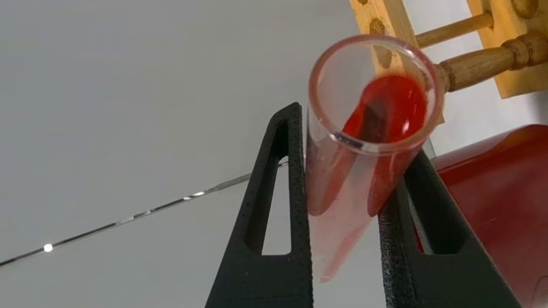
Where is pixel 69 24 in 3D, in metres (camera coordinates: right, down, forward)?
(-0.174, -0.112, 0.382)

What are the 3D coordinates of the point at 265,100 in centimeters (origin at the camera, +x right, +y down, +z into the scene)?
(-0.7, -4.8, 39.7)

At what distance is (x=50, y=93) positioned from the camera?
15.06 inches

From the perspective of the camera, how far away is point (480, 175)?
0.179 m

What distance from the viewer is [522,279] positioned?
0.166m

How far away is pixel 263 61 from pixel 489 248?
27.7cm

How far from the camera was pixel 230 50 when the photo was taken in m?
0.395

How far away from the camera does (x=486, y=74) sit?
19.3 centimetres

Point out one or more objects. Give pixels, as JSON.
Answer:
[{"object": "tube", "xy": [345, 192]}]

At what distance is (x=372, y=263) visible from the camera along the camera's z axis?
406 millimetres

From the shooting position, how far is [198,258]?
398mm

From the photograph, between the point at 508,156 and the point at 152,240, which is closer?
the point at 508,156

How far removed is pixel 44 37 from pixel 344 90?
367 mm

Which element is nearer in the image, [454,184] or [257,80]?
[454,184]

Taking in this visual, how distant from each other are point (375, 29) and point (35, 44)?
1.014 ft

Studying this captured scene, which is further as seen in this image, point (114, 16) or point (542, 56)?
point (114, 16)

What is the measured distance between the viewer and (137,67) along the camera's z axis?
1.276 ft

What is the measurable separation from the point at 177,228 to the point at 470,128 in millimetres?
257
